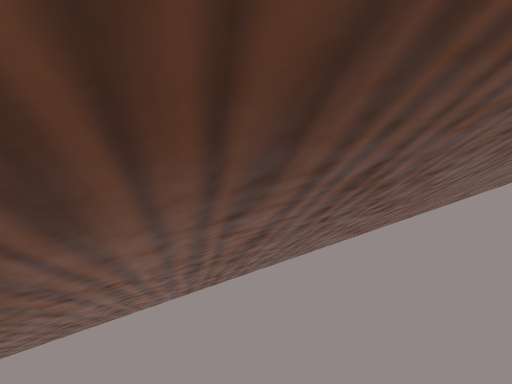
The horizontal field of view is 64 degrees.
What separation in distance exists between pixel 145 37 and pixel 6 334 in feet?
2.236

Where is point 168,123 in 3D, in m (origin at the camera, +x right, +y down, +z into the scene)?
(-0.035, -0.028, 0.167)

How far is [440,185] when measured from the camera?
73.0 cm

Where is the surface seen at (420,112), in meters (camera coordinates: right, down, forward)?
(0.108, -0.052, 0.272)

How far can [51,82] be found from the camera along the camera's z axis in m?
0.120

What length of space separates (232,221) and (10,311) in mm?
274

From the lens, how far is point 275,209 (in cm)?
41.9

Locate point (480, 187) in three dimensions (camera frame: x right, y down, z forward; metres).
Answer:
(0.605, -0.012, 1.114)

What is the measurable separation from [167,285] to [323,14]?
27.24 inches

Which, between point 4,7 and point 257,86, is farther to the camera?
point 257,86

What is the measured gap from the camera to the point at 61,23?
0.329 ft

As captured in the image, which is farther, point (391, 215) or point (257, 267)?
point (257, 267)

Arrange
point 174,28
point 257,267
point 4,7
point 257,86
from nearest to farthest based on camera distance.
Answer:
point 4,7
point 174,28
point 257,86
point 257,267

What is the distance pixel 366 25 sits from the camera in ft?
0.487

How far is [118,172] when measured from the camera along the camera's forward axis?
0.646ft

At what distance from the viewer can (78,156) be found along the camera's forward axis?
6.61 inches

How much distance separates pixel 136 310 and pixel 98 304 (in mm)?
439

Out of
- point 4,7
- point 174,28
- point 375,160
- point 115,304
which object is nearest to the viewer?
point 4,7

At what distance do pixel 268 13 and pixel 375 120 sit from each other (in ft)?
0.492

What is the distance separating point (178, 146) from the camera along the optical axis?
192 millimetres

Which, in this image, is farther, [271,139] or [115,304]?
[115,304]

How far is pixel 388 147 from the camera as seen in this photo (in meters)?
0.333

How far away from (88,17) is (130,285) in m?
0.536
